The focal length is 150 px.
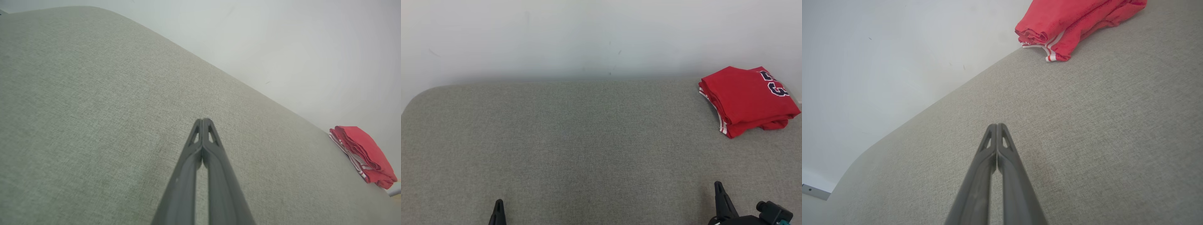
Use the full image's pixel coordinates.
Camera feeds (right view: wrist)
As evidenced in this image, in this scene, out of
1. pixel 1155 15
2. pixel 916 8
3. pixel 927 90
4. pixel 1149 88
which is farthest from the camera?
pixel 927 90

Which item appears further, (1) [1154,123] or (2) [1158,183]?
(1) [1154,123]

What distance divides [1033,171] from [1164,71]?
0.17 metres

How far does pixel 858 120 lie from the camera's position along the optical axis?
668mm

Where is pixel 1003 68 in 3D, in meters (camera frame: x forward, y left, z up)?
(0.355, -0.004, 0.101)

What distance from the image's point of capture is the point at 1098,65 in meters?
0.20

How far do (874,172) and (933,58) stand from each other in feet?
1.31

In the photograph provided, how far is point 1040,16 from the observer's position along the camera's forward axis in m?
0.29

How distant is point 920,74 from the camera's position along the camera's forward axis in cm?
58.6

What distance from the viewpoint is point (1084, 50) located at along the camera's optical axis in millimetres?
241

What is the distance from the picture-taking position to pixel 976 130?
0.24 m

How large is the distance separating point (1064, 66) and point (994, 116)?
0.444 feet

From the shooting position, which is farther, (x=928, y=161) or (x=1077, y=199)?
(x=928, y=161)

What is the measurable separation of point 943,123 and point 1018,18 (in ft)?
1.43

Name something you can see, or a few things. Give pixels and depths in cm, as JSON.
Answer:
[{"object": "jersey", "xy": [1068, 18], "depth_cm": 22.6}]

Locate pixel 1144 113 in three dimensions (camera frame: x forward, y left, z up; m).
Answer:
(0.139, -0.132, -0.001)

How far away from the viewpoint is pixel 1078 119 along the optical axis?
0.17 meters

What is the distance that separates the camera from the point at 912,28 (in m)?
0.49
